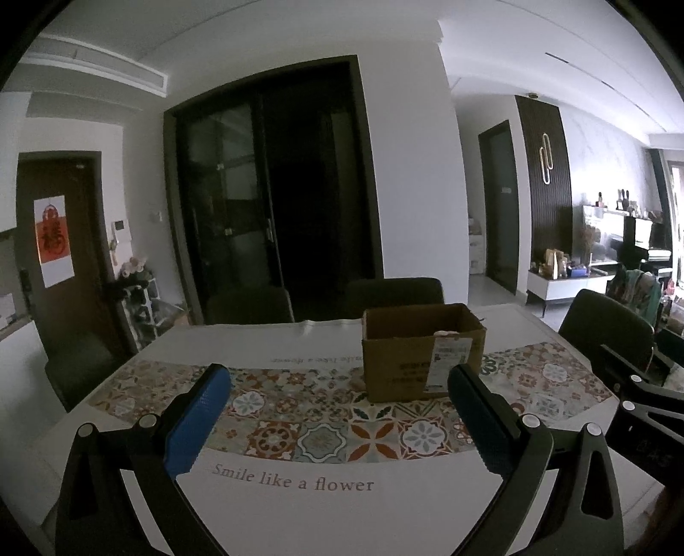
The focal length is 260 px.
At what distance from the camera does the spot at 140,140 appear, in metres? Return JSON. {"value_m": 1.486}
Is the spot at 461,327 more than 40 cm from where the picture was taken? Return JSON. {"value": true}
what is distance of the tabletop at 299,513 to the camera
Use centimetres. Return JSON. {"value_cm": 27.5}
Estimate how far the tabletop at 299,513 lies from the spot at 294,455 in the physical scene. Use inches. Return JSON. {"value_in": 4.8}
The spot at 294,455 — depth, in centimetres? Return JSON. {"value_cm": 39.0}
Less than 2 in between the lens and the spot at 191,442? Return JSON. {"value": false}
